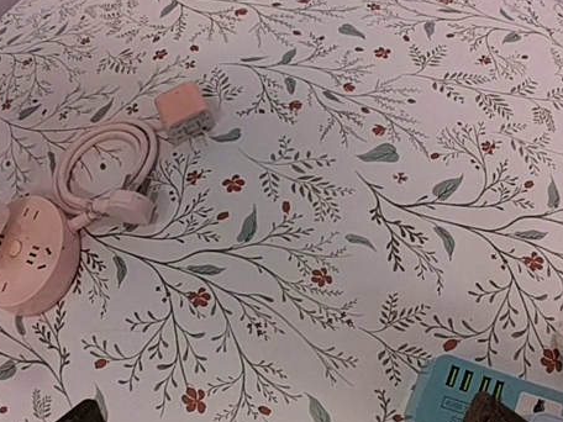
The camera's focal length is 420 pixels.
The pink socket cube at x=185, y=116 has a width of 39 millimetres.
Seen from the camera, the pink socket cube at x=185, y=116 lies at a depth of 342 millimetres.
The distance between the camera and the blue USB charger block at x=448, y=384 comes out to 219 millimetres.
